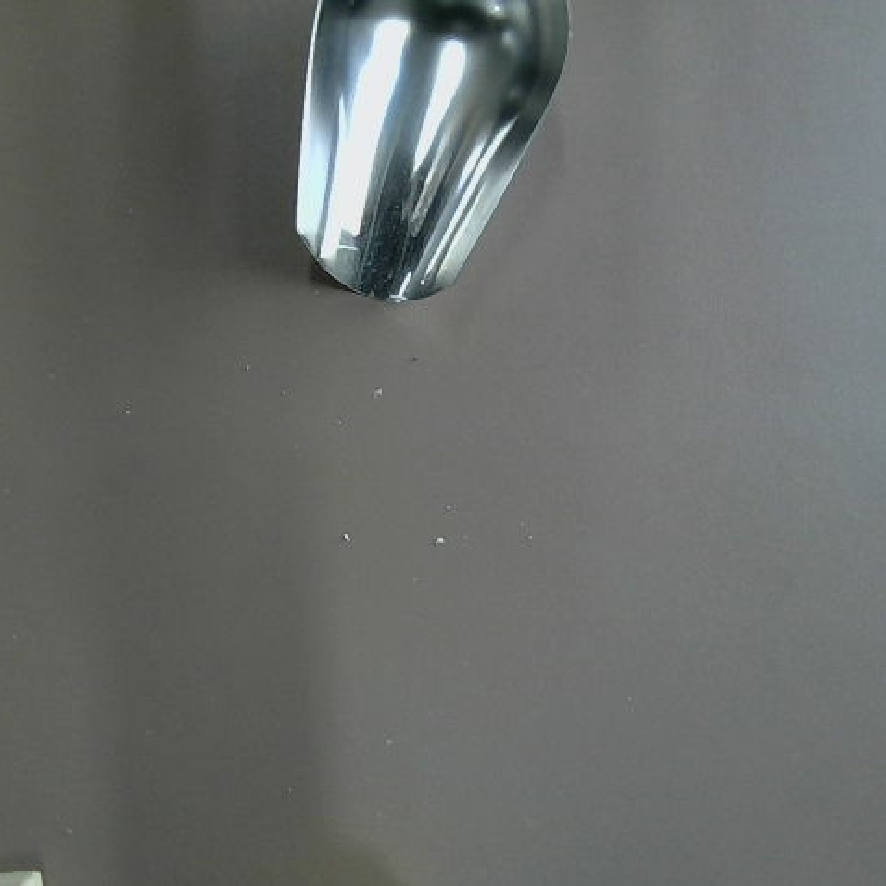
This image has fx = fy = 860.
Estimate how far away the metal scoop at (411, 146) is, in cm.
33.6
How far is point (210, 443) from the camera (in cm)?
36.3
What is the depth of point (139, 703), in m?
0.36
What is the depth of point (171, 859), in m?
0.36
